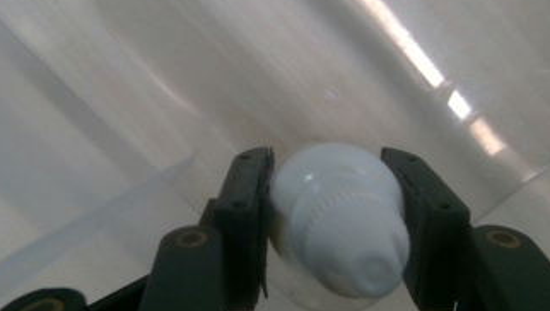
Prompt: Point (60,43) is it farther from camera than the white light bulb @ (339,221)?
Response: yes

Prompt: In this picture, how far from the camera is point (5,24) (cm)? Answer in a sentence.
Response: Point (5,24) appears at a camera distance of 14.4 centimeters.

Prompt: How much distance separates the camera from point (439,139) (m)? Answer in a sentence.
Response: Along the camera's viewing axis, point (439,139) is 0.135 meters out.

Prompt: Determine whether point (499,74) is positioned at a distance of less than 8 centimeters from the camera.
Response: no

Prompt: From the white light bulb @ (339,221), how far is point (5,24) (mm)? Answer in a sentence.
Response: The straight-line distance between the white light bulb @ (339,221) and point (5,24) is 150 millimeters.

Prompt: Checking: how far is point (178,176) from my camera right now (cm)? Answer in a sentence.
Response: Point (178,176) has a depth from the camera of 14.9 centimeters.

